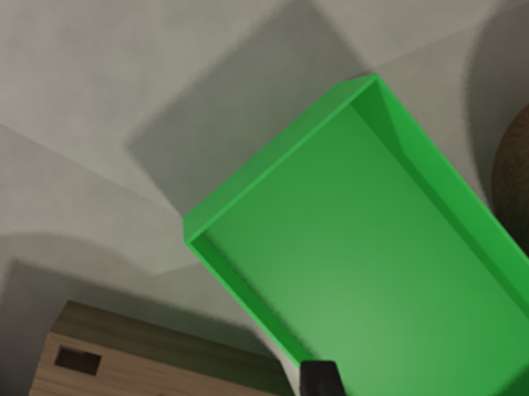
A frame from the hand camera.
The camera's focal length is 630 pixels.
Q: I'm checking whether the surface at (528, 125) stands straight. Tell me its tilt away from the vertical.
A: around 8 deg
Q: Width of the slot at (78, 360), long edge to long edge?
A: around 0.013 meters
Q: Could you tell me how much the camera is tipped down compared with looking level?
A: around 80 deg
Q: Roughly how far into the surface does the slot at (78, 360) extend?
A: around 0.019 meters
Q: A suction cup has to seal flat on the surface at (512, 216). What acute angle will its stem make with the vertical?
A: around 82 deg
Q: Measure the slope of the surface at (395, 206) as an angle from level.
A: around 0 deg
